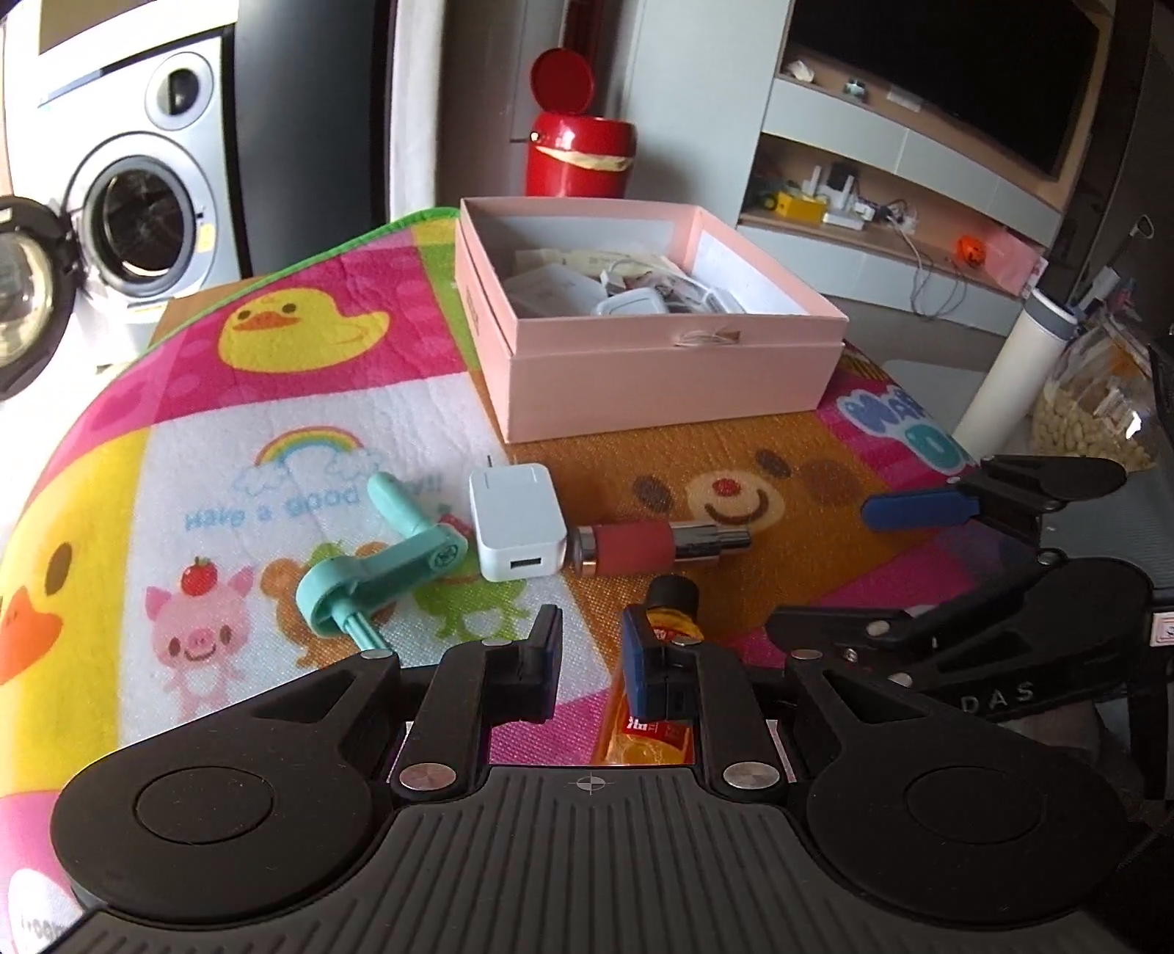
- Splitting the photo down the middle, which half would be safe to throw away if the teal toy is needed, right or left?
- right
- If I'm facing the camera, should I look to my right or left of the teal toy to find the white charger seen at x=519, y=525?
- left
